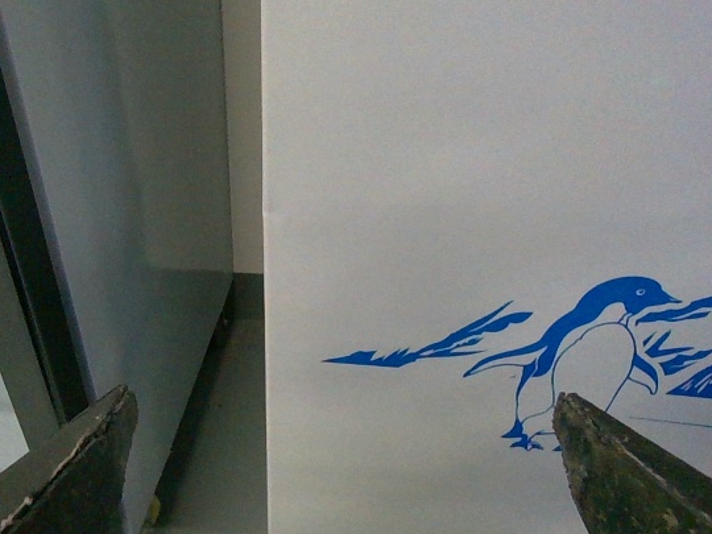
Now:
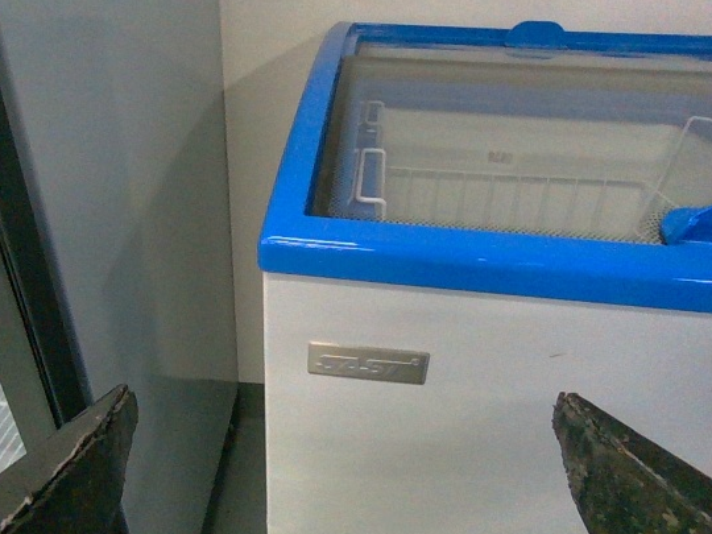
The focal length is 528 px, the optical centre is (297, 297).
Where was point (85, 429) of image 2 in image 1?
on the gripper
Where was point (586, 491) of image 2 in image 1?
on the gripper
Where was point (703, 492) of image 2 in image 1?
on the gripper
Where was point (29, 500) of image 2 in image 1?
on the gripper
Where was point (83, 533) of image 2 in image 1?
on the gripper
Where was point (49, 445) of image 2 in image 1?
on the gripper
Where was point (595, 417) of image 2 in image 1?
on the gripper
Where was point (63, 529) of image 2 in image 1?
on the gripper
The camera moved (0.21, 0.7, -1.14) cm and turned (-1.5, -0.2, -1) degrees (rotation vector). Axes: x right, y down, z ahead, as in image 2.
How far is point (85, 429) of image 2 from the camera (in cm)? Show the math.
Match in image 1: it moves with the camera, so can't triangulate
Depth ≈ 8.3 cm
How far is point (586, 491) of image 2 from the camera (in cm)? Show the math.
Match in image 1: it moves with the camera, so can't triangulate
Depth ≈ 9.0 cm
